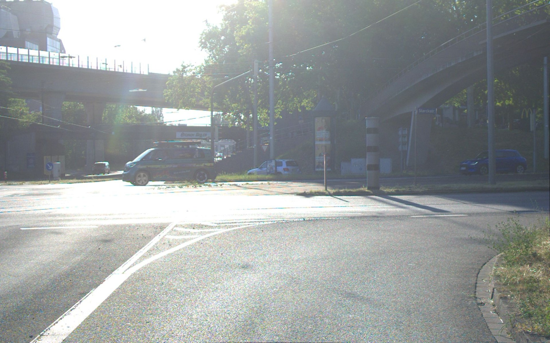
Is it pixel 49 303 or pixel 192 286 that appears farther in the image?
pixel 192 286

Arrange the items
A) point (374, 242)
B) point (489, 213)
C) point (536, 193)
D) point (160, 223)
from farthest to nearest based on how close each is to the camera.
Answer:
point (536, 193) > point (489, 213) > point (160, 223) > point (374, 242)

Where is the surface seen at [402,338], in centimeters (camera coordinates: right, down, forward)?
(109, 143, 826)

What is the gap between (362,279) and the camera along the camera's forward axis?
1170 centimetres

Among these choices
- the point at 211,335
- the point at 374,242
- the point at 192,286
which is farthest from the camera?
the point at 374,242

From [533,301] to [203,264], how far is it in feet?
17.4

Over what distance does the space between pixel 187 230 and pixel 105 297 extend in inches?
334

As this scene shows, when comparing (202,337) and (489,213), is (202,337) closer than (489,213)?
Yes

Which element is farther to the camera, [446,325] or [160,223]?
[160,223]

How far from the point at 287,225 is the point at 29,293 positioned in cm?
967

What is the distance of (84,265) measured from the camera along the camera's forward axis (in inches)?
511

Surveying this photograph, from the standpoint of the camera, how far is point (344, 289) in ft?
35.9

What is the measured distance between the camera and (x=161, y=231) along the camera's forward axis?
733 inches

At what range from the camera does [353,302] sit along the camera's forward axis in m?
10.0

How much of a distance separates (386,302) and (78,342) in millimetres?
3581

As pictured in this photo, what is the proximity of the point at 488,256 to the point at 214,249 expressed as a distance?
162 inches

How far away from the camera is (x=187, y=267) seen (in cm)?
1278

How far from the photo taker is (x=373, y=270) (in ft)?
41.5

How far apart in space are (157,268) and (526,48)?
130ft

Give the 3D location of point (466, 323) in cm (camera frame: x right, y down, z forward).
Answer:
(175, 140, 888)

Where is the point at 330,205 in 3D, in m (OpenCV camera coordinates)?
(1.53, 1.01, 26.37)

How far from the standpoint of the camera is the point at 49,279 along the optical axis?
38.3 feet

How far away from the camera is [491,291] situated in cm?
1098
